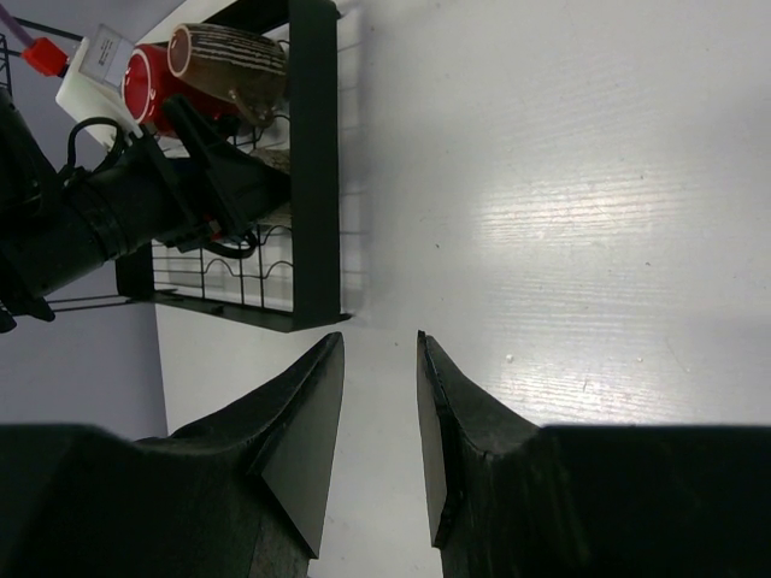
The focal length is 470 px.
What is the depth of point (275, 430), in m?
0.08
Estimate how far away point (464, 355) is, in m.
0.37
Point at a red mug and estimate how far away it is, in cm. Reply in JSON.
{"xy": [151, 83], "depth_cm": 43.1}
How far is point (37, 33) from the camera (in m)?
0.62
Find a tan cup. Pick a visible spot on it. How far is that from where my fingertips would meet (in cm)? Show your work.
Where the fingertips would meet: at (378, 345), depth ≈ 14.9 cm
Tan cup: at (234, 65), depth ≈ 40.1 cm
Forward = object depth − fingertip depth = 40.1 − 14.9 = 25.2 cm
Right of the fingertips ≈ -13.2 cm
Down from the fingertips ≈ -20.7 cm
Total distance = √(forward² + right² + down²) = √(25.2² + (-13.2)² + (-20.7)²) = 35.2 cm
